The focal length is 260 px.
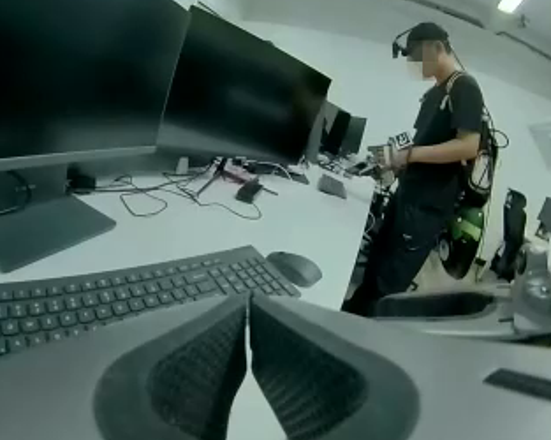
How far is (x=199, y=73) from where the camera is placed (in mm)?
557

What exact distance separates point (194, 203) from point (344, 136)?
1676mm

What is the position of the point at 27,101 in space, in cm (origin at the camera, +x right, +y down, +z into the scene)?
(-30.3, -13.4, 22.0)

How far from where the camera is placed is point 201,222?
0.565 m

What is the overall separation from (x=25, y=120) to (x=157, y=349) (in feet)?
1.168

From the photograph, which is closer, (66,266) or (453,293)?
(453,293)

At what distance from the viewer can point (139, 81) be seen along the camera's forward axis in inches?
15.70

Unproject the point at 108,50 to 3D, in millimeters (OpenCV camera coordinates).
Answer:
(-250, -250, 298)

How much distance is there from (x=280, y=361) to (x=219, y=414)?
0.035 m

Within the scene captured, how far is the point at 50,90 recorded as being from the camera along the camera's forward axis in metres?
0.243

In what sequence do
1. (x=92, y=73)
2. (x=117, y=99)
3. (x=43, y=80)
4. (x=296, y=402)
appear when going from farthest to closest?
(x=117, y=99)
(x=92, y=73)
(x=43, y=80)
(x=296, y=402)

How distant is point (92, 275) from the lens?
0.276m

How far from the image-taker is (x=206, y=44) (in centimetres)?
52.3

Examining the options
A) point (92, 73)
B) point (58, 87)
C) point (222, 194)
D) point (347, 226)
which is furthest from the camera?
point (347, 226)

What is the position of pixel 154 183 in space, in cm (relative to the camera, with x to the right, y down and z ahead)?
(-31.8, -8.8, 64.7)

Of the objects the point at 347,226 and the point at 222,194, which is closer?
the point at 222,194

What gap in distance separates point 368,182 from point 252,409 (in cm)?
198.3

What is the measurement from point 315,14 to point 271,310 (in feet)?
14.711

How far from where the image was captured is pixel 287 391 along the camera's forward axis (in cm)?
9.4

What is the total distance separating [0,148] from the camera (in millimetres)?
213

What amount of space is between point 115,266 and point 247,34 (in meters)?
0.617

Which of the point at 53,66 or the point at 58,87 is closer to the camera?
the point at 53,66

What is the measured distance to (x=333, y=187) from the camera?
1312 mm
